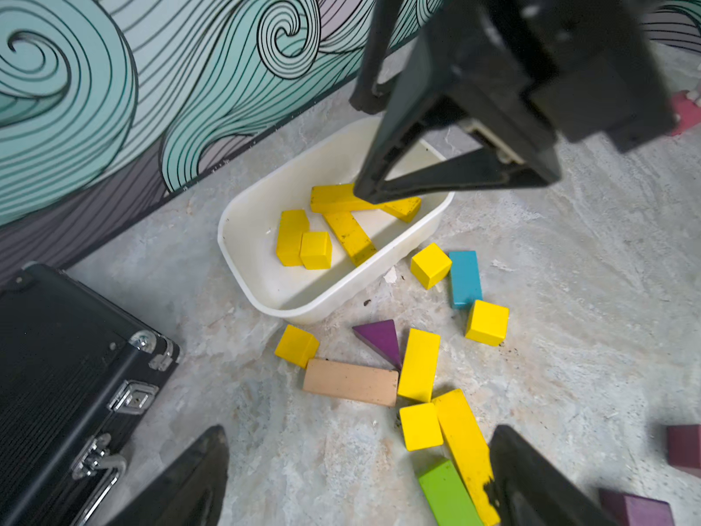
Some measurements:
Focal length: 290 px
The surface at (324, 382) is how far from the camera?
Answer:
About 28 cm.
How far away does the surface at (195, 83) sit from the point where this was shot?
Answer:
The depth is 42 cm.
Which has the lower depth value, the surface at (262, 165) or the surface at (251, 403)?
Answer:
The surface at (251, 403) sits closer.
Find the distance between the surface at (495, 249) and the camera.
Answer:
Roughly 33 cm from the viewpoint.
